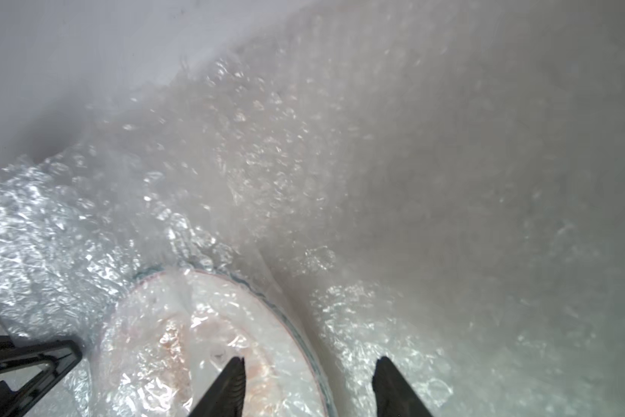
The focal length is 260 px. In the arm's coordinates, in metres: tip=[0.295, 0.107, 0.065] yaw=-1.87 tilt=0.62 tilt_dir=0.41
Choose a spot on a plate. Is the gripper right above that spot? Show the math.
Plate: at (167, 355)
Spot straight below the gripper: (349, 322)
Error right in the picture ≈ -0.127 m
Error up in the picture ≈ -0.036 m
Picture right, in the arm's axes = (cos(yaw), sin(yaw)) = (cos(-1.87), sin(-1.87)) = (-0.295, -0.956)
Picture up, in the arm's axes = (-sin(yaw), cos(yaw)) = (0.956, -0.295)
Move = error right × picture right + error up × picture up = -0.127 × (-0.295, -0.956) + (-0.036) × (0.956, -0.295) = (0.003, 0.132) m
Target = tip + move = (0.295, 0.107) + (0.003, 0.132) = (0.298, 0.239) m
Distance to move = √(0.003² + 0.132²) = 0.132 m
Lined up (within 0.02 m)? 0.132 ≥ 0.02, so no
